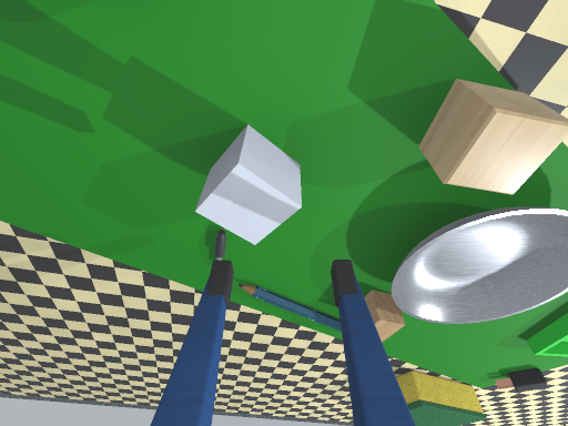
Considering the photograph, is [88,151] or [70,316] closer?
[88,151]

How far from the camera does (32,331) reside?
0.292 metres

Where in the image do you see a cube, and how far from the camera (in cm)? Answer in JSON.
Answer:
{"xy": [251, 188], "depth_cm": 12.0}

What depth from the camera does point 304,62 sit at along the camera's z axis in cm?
11.9

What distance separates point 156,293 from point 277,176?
6.86 inches

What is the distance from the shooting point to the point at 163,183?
0.162m

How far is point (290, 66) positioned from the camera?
4.72 inches

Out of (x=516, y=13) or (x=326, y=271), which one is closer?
(x=516, y=13)

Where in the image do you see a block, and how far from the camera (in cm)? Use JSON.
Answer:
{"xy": [384, 313], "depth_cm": 21.7}

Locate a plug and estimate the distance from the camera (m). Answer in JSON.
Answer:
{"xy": [220, 244], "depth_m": 0.186}

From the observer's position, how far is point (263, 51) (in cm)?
11.6

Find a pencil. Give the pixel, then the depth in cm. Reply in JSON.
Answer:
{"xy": [292, 306], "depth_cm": 23.6}

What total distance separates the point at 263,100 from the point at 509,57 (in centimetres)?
10.3

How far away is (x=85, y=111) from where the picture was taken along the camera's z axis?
134mm

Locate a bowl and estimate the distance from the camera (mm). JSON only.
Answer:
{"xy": [486, 266], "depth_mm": 201}

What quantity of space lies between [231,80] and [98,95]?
6.1 centimetres

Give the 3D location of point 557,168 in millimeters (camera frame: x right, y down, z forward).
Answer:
(143, -24, 151)

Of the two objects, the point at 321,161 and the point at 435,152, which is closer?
the point at 435,152

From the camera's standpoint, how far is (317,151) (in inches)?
5.77

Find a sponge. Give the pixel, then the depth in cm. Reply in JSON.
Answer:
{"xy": [439, 401], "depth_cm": 32.9}

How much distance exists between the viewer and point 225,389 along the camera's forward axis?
40.6cm

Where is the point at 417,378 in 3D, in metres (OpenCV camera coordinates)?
(0.156, 0.193, 0.335)
